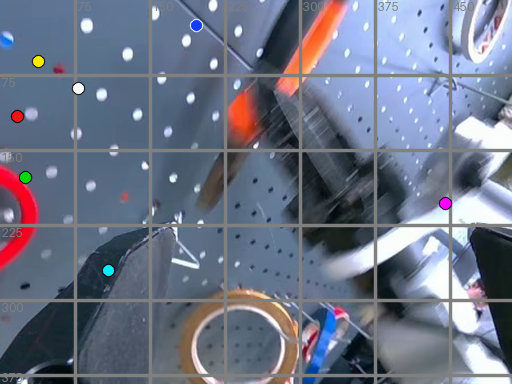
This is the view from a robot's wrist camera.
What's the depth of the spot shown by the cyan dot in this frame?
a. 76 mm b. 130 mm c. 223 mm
a

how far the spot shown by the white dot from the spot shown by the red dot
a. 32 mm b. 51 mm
a

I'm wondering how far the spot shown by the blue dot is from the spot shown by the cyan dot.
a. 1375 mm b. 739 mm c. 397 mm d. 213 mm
d

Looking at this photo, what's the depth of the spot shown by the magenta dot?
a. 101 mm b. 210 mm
b

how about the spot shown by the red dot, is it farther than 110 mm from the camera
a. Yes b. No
a

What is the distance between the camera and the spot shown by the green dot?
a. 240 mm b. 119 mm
a

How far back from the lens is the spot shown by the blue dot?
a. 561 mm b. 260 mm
b

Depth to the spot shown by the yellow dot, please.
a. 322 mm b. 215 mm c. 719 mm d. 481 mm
b

